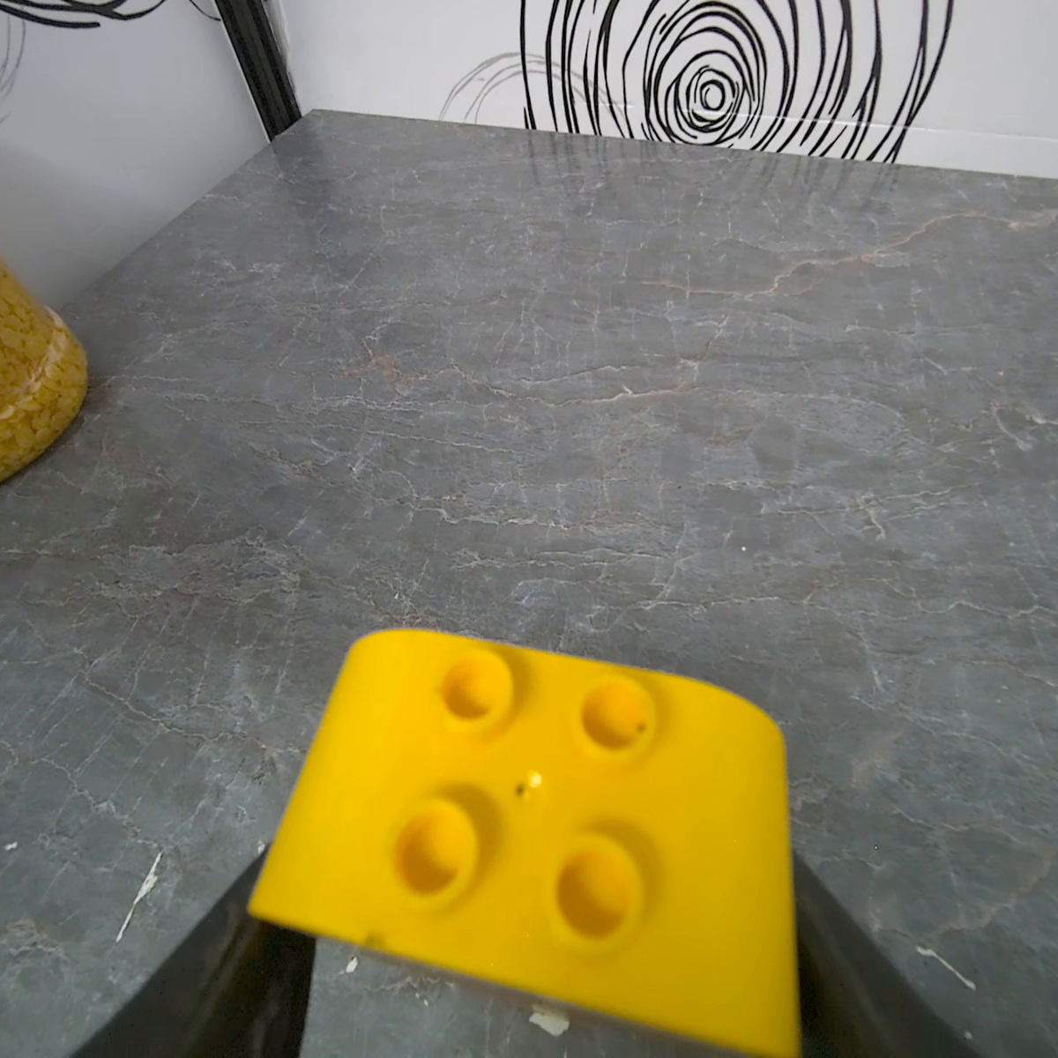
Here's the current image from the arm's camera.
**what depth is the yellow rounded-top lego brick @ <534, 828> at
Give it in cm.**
about 6.1 centimetres

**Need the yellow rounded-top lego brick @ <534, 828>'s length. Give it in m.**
about 0.056 metres

